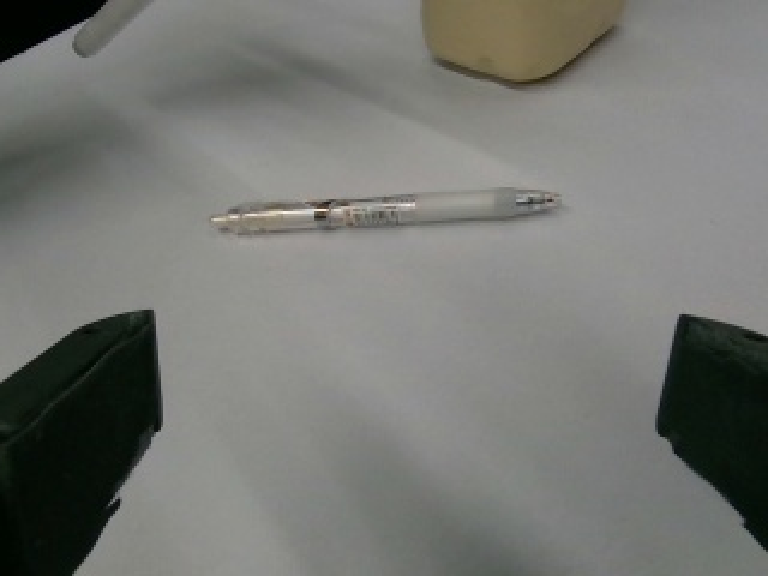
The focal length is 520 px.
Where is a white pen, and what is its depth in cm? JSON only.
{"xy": [502, 202], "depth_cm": 19.8}
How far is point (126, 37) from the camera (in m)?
0.432
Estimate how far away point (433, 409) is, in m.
0.161
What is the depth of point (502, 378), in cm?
16.2
